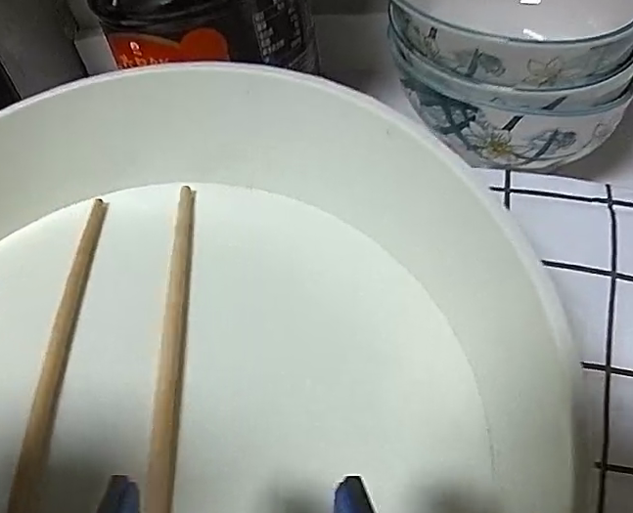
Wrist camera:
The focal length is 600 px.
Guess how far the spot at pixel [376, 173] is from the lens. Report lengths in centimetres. 21 cm
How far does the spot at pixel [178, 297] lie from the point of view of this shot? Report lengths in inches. 9 in
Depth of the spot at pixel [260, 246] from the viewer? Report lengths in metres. 0.23 m
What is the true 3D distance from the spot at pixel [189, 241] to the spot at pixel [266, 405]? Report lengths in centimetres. 8 cm
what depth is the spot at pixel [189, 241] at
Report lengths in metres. 0.24 m
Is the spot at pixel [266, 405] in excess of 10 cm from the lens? yes
